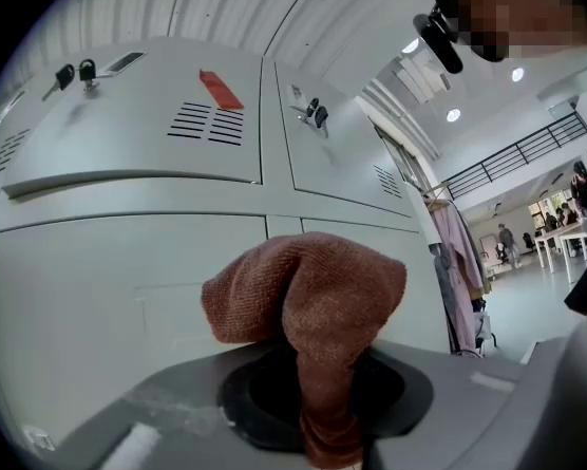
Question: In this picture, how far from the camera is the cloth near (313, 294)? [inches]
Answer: 2.5 in

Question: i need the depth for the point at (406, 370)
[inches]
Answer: 1.6 in

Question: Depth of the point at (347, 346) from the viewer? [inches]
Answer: 2.2 in

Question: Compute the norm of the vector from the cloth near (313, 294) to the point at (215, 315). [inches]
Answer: 2.2 in

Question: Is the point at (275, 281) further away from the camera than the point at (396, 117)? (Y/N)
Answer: N

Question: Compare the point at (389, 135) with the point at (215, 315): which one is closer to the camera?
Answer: the point at (215, 315)

